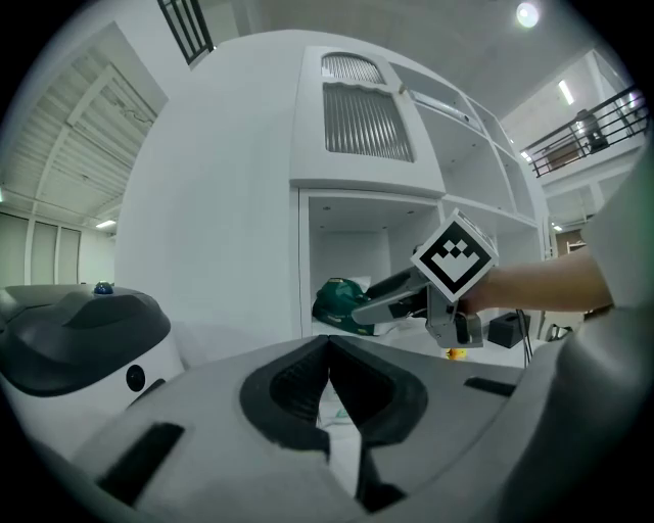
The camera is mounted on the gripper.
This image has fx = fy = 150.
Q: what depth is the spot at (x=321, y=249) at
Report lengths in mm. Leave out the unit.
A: 475
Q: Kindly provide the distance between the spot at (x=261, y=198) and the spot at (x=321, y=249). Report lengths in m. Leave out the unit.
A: 0.281
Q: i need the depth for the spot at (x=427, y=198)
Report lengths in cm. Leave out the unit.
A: 25.9
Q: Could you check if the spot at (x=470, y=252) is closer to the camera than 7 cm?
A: No
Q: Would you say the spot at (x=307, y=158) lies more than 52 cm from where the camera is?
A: No
